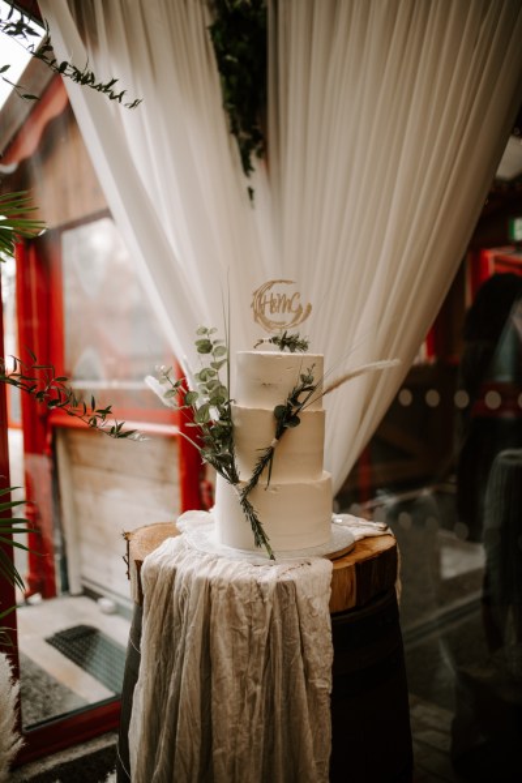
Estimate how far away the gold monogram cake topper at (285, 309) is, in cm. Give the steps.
Endpoints: (251, 306), (312, 306)
Real span: about 16.4 cm
Span in pixels = 312 - 251 = 61 px
Focal length: about 570 px
Distance = focal length * real span / span in pixels = 570 * 16.4 / 61 = 153.2 cm
